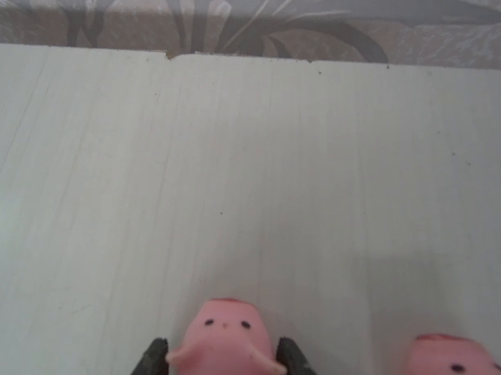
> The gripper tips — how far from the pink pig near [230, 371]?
~0.7in.
